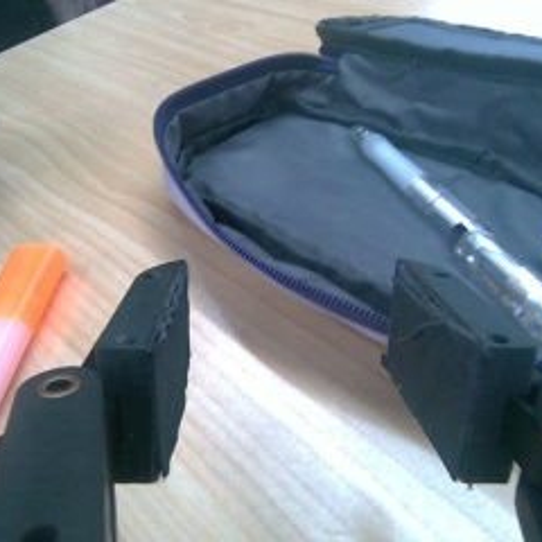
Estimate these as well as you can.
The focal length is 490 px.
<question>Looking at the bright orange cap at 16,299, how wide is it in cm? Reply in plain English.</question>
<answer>The estimated width of the bright orange cap at 16,299 is 2.2 cm.</answer>
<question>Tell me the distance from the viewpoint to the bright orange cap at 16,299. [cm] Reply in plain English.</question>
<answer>From the viewpoint of this photo, the bright orange cap at 16,299 is 19.5 cm away.</answer>
